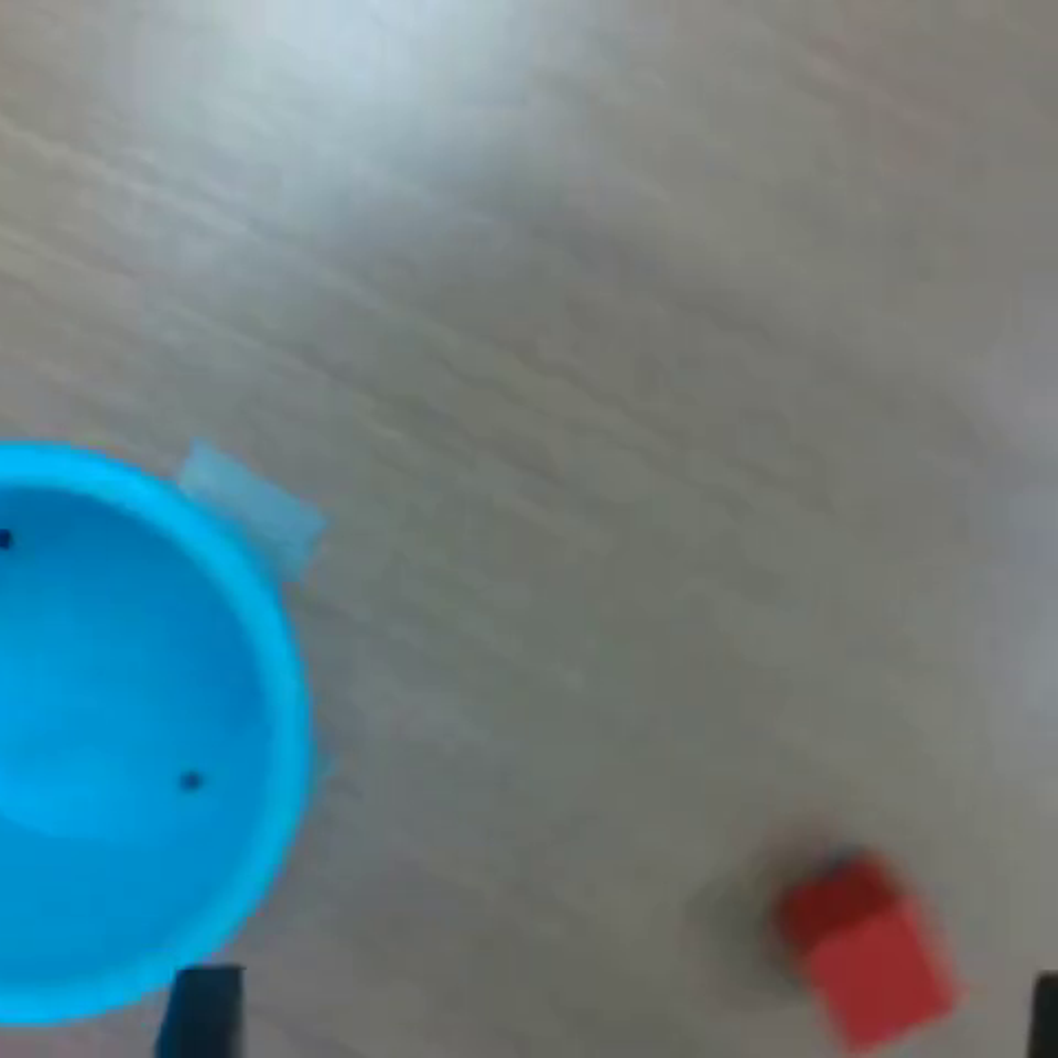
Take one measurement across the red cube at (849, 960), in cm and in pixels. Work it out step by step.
Physical size ≈ 2.5 cm
Edges: (809, 982), (920, 924)
Size in pixels = sqrt((920 - 809)^2 + (982 - 924)^2) = 125 px
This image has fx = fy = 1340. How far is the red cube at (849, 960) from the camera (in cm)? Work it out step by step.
Distance = focal length * physical size / size in pixels = 1340 * 2.5 / 125 = 26.8 cm
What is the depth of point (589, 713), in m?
0.30
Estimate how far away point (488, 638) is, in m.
0.30
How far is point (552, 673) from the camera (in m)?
0.30
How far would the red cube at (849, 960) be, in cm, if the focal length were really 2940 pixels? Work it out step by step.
Distance = focal length * physical size / size in pixels = 2940 * 2.5 / 125 = 58.8 cm
